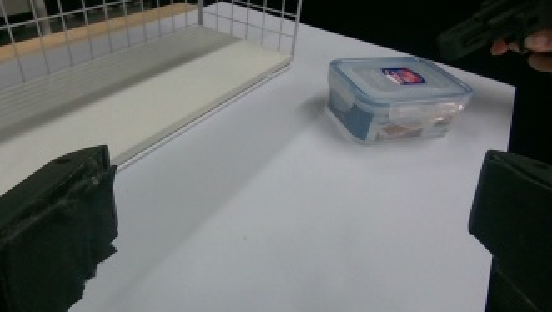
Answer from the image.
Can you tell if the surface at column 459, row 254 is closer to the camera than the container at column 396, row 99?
Yes.
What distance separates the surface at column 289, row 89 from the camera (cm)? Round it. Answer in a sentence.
The distance from the camera to the surface at column 289, row 89 is 42 cm.
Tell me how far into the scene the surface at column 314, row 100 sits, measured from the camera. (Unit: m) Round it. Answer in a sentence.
The surface at column 314, row 100 has a depth from the camera of 0.40 m.
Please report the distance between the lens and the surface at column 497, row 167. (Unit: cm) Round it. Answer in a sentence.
In this image, the depth of the surface at column 497, row 167 is roughly 8 cm.
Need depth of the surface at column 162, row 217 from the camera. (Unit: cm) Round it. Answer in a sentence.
In this image, the depth of the surface at column 162, row 217 is roughly 25 cm.
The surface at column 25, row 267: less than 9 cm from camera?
Yes.
